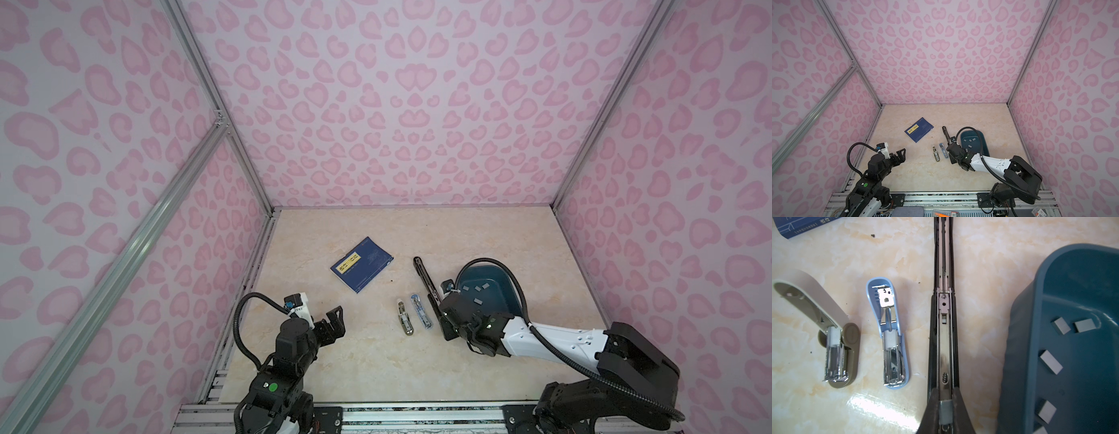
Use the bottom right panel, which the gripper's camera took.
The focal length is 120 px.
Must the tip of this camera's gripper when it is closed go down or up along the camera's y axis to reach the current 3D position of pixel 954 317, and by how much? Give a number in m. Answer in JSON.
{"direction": "up", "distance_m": 0.059}

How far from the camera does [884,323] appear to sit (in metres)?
0.136

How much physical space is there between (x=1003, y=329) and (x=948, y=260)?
0.107 m

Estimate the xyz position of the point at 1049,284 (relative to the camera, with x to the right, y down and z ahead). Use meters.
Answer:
(0.126, -0.046, 0.145)

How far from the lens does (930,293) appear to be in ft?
0.542

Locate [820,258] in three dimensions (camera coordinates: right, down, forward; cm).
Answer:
(-17.7, -9.0, 17.3)

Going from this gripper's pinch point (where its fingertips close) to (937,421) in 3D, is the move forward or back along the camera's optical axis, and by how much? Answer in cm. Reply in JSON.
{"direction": "back", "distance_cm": 2.8}

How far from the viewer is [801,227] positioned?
17.6 centimetres

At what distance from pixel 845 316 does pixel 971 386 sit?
0.160 m

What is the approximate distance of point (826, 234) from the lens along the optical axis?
0.182 m

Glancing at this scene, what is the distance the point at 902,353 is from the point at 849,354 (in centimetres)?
6.0

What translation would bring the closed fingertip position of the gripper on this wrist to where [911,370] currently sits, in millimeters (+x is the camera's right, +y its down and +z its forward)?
(-37, 0, 50)

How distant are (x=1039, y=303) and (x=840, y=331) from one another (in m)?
0.190

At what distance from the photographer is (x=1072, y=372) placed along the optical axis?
143mm

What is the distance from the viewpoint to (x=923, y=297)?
0.164 m

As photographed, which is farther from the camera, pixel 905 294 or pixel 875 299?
pixel 905 294

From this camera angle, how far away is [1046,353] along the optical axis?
14.3cm

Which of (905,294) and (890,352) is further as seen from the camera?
(905,294)

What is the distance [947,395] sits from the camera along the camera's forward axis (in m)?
0.110

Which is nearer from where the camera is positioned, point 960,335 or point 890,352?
point 890,352

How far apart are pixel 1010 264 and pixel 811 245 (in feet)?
0.953

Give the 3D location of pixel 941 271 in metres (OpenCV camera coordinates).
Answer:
(-0.004, -0.061, 0.144)

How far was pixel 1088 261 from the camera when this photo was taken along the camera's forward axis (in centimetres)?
11.3

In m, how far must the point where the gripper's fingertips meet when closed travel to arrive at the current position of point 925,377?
0.054

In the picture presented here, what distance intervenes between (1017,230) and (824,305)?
0.876 ft
